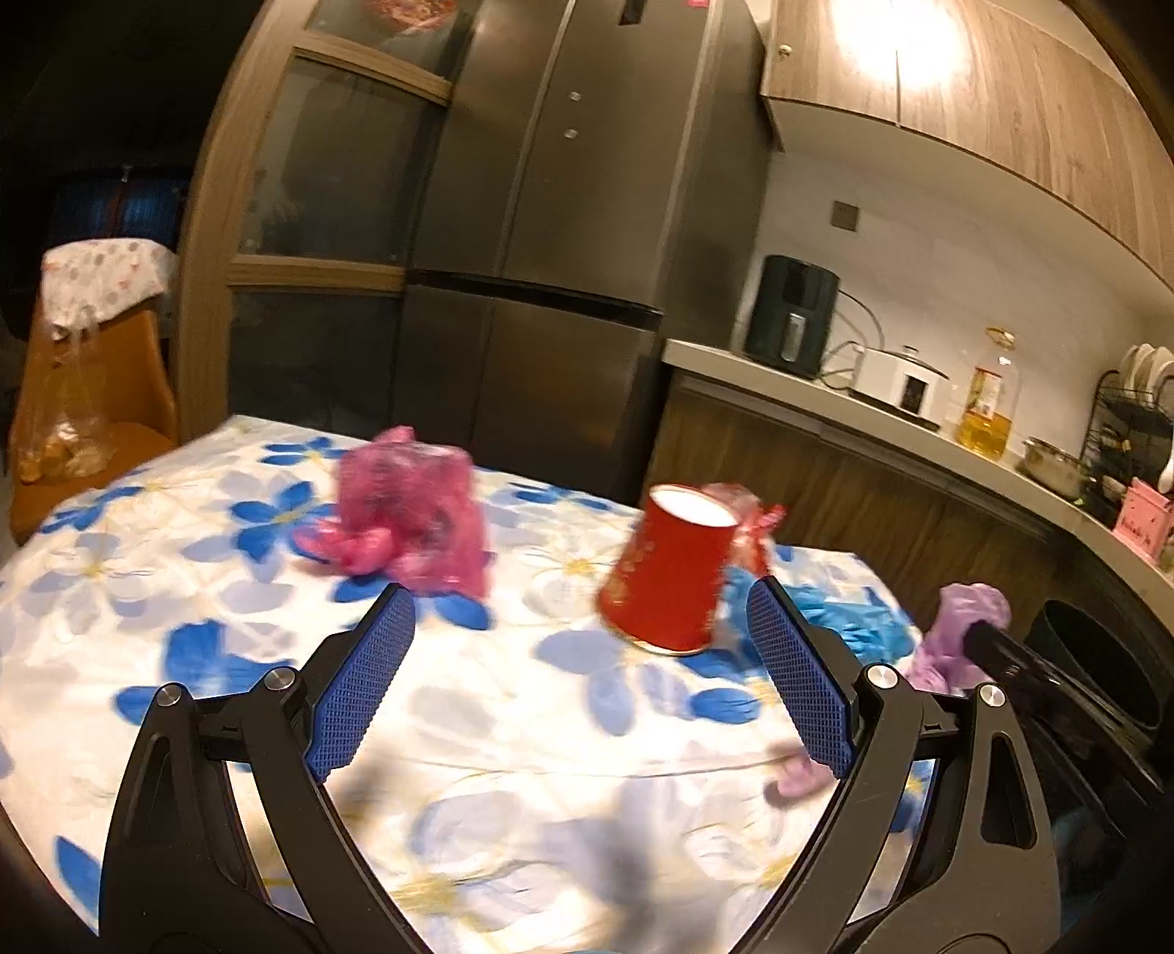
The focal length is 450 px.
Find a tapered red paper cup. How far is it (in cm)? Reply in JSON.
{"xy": [671, 572], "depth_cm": 22.7}
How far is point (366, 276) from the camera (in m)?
0.997
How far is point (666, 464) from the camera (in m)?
0.923
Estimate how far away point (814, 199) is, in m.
1.067
